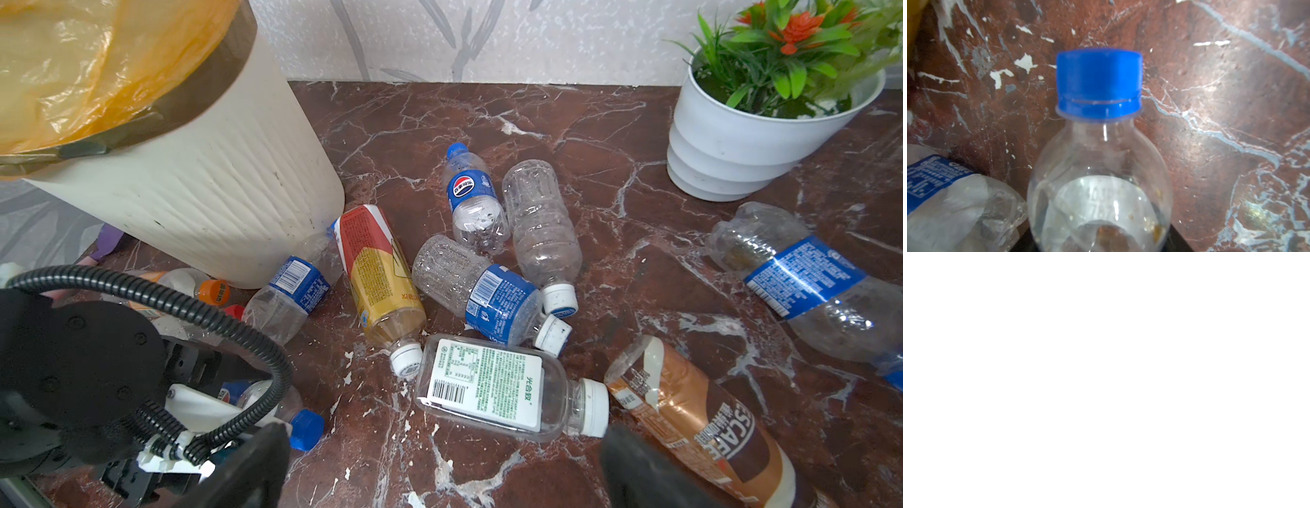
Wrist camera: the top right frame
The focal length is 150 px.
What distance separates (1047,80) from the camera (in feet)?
0.30

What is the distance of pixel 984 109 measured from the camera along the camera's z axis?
0.348ft

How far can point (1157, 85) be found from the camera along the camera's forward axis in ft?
0.28

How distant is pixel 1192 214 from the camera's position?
110 millimetres

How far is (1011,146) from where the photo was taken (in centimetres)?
11.4

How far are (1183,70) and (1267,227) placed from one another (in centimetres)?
11.0

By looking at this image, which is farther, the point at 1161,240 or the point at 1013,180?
the point at 1013,180

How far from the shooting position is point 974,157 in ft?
0.41

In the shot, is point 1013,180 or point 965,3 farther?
point 1013,180

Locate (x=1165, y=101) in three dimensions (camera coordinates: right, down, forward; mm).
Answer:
(31, -13, 86)

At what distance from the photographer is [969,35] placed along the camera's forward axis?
89mm

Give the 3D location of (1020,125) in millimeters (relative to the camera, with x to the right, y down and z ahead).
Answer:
(-62, 0, 106)

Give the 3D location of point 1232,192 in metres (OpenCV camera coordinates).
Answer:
(0.076, 0.038, 0.100)

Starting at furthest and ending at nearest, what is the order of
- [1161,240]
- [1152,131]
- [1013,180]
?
[1013,180] > [1152,131] > [1161,240]

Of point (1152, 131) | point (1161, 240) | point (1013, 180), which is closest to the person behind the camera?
point (1161, 240)

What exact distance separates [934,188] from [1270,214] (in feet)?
0.70

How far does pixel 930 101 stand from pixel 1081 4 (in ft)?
0.43

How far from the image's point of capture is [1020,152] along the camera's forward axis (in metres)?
0.12

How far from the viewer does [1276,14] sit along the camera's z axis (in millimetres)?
67

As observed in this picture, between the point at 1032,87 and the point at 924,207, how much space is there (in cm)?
9.0

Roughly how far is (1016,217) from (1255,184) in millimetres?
157

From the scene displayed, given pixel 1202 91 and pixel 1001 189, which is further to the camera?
pixel 1001 189

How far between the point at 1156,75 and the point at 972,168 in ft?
0.53
